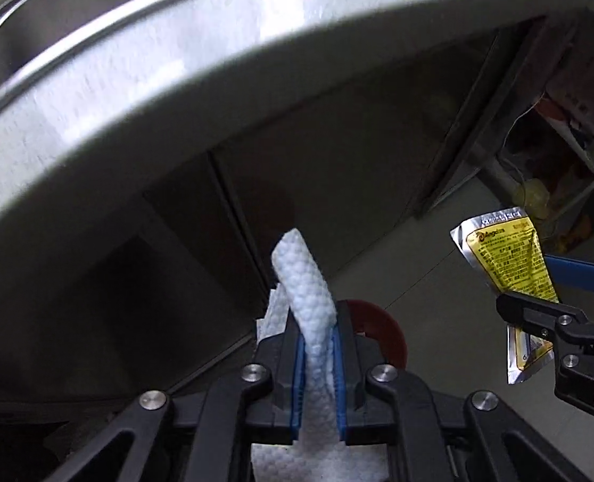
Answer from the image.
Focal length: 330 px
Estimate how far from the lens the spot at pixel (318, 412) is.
About 0.100 m.
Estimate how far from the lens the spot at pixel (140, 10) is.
About 0.134 m.
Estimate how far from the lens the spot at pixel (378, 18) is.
About 0.138 m.
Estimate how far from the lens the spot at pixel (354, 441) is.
About 0.066 m.
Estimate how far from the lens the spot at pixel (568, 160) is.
About 0.661 m.
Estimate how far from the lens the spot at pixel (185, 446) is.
About 0.067 m.
